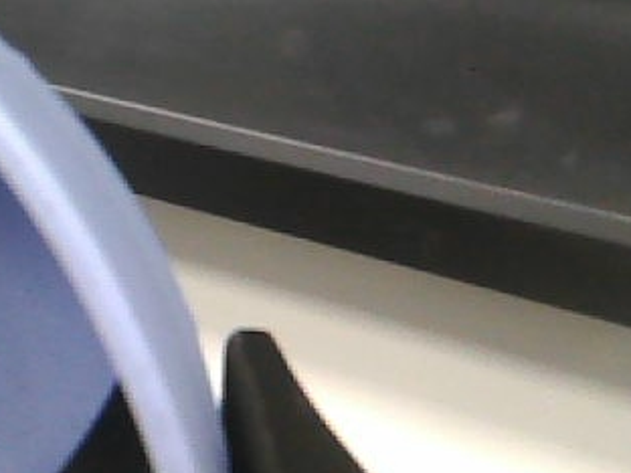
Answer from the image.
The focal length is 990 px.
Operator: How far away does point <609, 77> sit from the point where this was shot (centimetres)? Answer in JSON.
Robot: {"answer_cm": 26.1}
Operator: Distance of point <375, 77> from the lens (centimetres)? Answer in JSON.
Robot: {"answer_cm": 27.0}
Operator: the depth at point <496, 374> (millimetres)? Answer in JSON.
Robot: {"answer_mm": 327}
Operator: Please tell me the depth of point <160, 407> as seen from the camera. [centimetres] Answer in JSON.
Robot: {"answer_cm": 8.0}
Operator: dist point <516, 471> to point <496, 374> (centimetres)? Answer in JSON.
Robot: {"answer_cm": 3.0}
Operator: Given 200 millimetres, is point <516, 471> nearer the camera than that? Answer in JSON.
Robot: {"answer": false}
